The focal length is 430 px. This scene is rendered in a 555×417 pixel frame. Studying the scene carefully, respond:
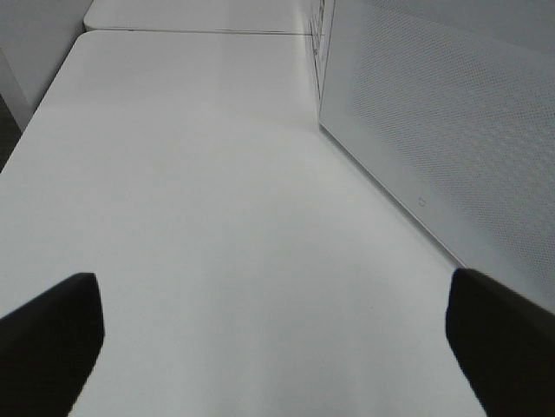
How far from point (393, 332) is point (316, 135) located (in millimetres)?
259

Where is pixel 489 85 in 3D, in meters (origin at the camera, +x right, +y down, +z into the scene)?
(0.151, -0.074, 0.306)

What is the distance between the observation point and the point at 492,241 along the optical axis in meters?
0.355

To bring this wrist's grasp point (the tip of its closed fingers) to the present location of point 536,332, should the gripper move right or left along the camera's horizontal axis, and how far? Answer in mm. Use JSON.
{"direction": "right", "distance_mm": 52}

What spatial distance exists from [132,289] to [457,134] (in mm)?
308

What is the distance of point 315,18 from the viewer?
63.8 cm

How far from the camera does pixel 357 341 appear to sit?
14.02 inches

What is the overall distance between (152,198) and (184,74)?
0.237 m

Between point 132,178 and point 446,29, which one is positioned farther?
point 132,178

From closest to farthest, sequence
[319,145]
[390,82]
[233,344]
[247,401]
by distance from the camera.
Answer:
[247,401] < [233,344] < [390,82] < [319,145]

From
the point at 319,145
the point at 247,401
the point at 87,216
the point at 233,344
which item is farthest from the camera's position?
the point at 319,145

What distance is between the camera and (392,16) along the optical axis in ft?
1.221

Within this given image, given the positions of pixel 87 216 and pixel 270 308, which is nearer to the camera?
pixel 270 308

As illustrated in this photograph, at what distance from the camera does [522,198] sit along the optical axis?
0.312 metres

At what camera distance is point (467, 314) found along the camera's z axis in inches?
4.35

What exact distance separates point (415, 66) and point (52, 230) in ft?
1.230

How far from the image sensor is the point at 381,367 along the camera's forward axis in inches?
13.49

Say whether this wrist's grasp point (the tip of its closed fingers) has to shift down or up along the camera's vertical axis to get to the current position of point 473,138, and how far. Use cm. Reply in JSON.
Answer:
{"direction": "up", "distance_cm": 7.1}

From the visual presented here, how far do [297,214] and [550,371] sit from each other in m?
0.368

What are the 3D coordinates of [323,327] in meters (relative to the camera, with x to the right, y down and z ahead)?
(0.040, 0.117, 0.363)

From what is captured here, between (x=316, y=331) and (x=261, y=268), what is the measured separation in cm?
7.7

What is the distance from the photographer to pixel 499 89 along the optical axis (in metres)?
0.300

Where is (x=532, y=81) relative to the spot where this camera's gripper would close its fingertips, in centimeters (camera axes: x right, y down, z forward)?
(16.4, -10.1, 15.5)

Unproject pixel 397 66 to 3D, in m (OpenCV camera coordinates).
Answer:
(0.109, -0.110, 0.386)

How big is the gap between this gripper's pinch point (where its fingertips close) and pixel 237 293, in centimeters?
27.3

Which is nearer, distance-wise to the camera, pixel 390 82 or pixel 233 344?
pixel 233 344

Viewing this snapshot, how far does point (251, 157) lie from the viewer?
0.505m
